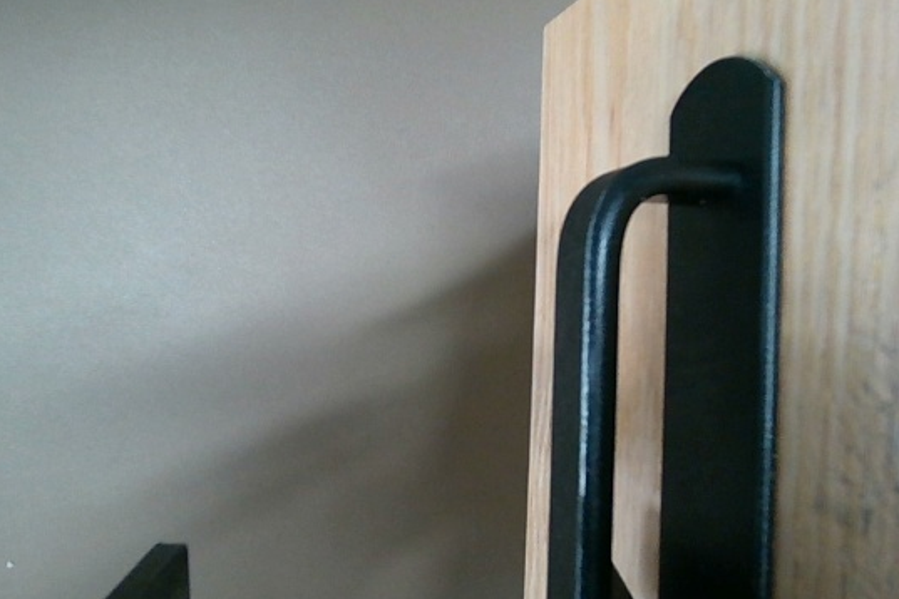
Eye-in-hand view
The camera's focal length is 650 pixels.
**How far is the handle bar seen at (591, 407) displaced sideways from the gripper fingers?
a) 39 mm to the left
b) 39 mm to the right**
b

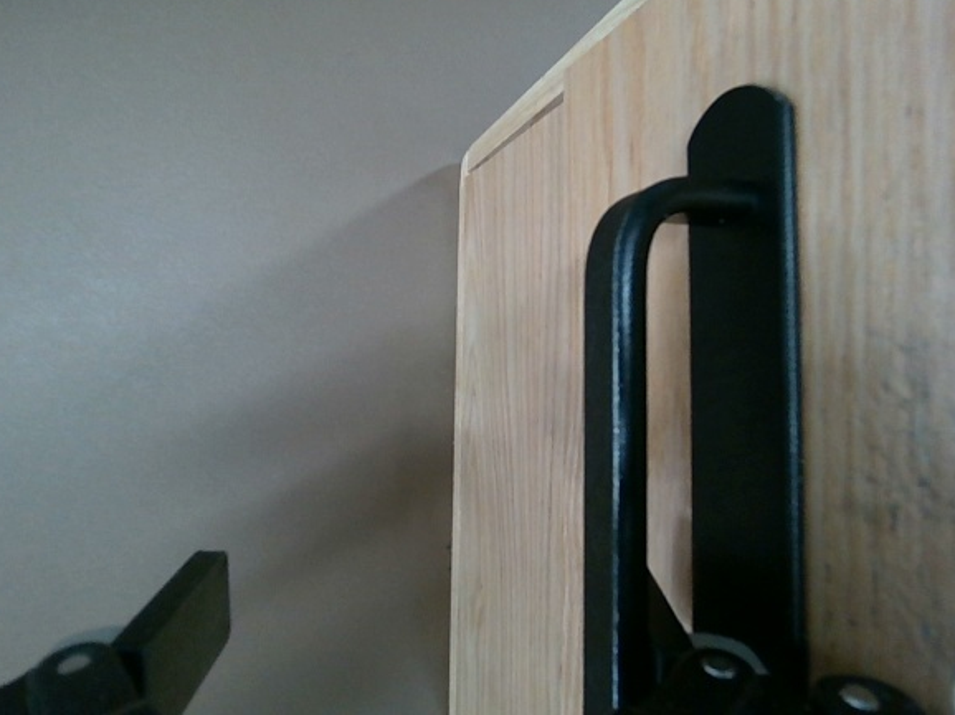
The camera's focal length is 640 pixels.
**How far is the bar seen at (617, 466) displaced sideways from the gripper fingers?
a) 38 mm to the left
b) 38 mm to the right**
b

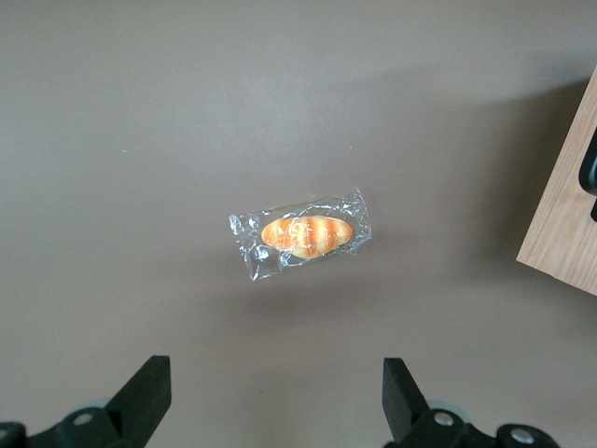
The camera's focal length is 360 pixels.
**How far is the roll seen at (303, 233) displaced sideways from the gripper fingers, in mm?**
18 mm to the right

